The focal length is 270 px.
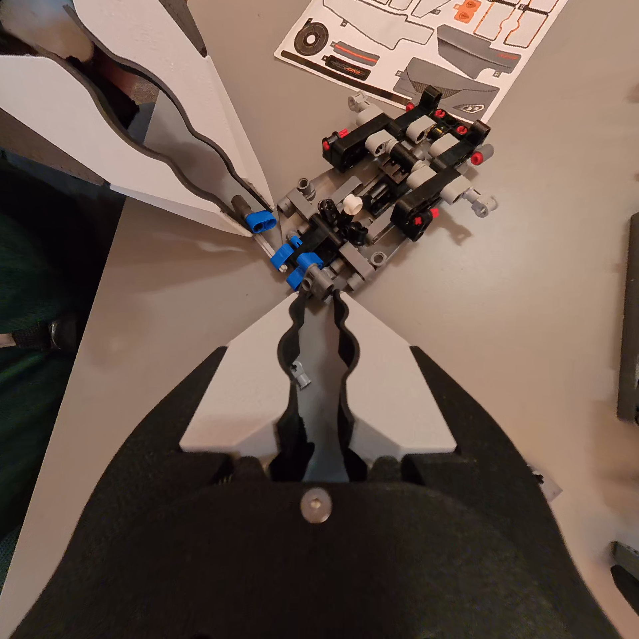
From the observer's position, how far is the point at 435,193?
0.429ft

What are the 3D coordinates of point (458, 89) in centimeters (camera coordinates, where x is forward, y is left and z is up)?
(16.0, -8.3, 13.7)

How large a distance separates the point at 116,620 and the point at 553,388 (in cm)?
17.2

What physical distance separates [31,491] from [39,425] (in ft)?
0.159

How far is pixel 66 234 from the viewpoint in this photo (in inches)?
8.54

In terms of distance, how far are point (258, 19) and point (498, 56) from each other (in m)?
0.167

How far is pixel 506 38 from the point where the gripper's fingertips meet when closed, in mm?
186

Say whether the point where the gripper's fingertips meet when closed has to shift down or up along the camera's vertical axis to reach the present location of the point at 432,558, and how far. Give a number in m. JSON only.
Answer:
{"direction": "down", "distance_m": 0.053}

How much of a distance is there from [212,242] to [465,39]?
0.200 meters

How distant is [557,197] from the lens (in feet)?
0.467

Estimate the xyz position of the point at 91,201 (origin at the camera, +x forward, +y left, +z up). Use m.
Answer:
(0.247, 0.210, 0.108)

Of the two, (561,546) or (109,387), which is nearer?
(561,546)

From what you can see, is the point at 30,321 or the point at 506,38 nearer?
the point at 506,38

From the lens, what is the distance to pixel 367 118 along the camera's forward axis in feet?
0.474

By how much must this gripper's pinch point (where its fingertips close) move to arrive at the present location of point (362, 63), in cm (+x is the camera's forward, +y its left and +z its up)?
(2.3, -2.8, 15.3)

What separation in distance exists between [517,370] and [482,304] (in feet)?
0.123

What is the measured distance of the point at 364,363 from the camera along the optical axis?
87 mm

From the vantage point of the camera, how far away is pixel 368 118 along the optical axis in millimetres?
145

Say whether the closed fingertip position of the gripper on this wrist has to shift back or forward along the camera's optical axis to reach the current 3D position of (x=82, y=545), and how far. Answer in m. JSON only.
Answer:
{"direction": "back", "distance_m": 0.105}

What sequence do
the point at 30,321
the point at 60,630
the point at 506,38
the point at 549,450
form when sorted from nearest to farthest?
the point at 60,630 → the point at 549,450 → the point at 506,38 → the point at 30,321

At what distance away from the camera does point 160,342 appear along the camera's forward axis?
18.0 cm

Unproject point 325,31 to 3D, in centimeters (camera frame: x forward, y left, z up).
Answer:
(18.2, -0.4, 19.6)

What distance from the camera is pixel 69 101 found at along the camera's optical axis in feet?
0.322

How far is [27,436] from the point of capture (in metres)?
0.181

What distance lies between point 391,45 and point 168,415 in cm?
24.1

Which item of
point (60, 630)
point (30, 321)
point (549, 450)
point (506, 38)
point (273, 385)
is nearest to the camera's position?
point (60, 630)
